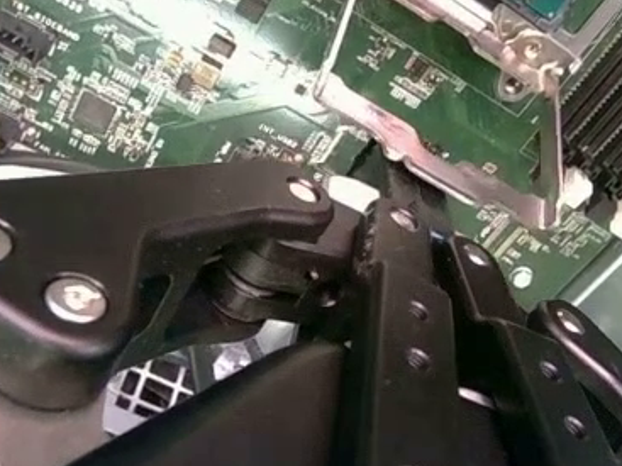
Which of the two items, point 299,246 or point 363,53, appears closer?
point 299,246

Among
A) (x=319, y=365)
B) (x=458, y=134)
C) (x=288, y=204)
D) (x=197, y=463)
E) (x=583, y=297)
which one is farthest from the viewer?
(x=583, y=297)

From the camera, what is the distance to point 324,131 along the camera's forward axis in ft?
0.666

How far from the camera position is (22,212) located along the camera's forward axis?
7.8 cm

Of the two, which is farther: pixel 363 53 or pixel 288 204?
pixel 363 53

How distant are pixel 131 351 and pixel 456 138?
136mm

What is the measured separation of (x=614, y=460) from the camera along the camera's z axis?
0.266 feet

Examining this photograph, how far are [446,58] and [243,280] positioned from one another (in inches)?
4.29

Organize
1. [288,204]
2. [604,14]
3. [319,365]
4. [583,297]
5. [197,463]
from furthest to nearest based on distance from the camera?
[583,297]
[604,14]
[288,204]
[319,365]
[197,463]

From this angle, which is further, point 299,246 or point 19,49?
point 19,49

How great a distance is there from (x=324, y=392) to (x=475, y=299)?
4.1 centimetres

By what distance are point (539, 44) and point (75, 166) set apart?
13.9cm

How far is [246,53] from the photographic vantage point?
0.627 ft

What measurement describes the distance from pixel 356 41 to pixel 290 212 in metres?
0.096

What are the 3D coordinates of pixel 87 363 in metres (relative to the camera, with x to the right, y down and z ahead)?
(-0.022, 0.013, 0.068)

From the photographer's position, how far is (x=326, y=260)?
0.113 meters

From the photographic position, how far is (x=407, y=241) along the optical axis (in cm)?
11.9

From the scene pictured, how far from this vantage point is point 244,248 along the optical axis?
0.107m

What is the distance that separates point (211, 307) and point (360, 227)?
3.1 cm

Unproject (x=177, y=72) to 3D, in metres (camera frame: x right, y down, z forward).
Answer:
(-0.038, -0.047, 0.196)

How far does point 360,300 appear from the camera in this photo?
0.313 ft

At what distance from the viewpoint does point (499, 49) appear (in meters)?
0.183

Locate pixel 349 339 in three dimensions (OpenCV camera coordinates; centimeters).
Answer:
(0.5, 1.4, 9.2)
